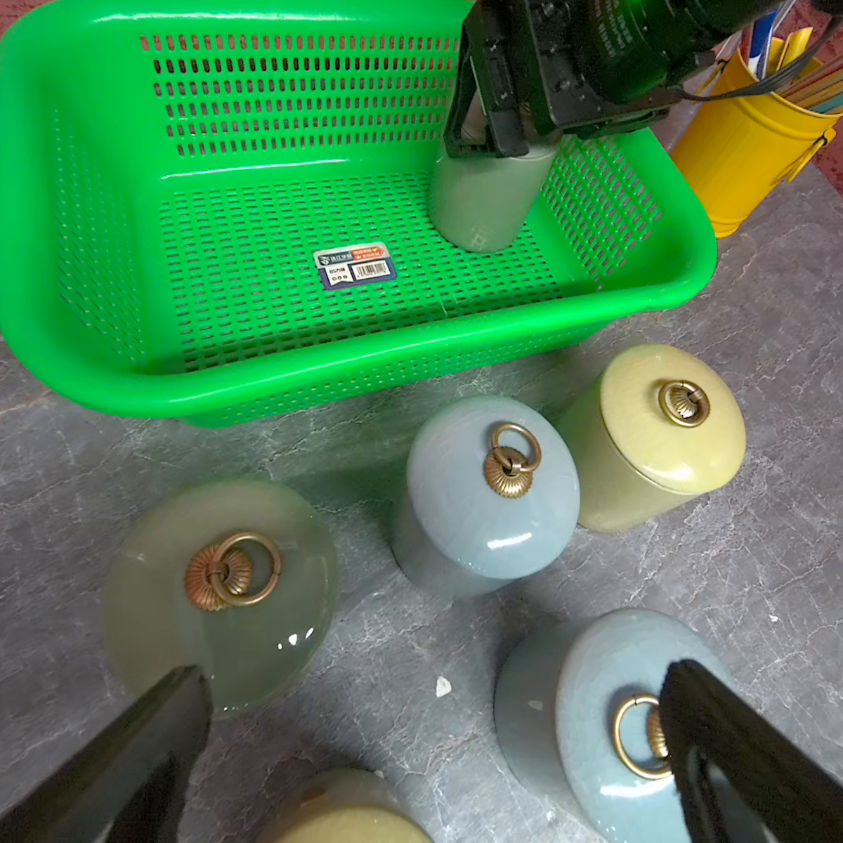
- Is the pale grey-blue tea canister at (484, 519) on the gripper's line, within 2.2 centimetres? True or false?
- false
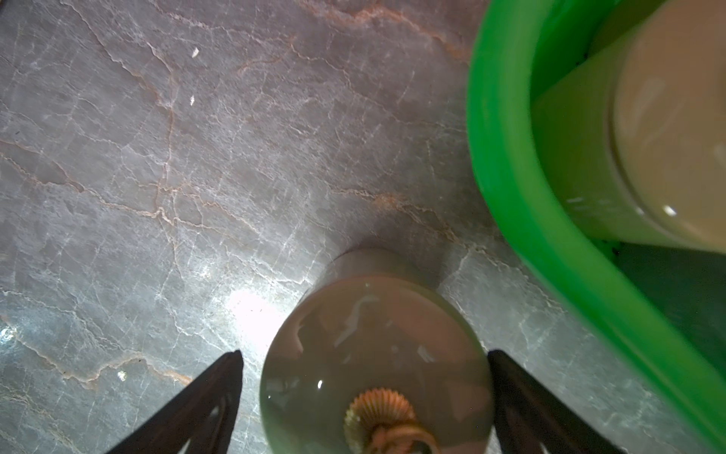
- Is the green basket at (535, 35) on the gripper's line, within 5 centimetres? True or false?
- false
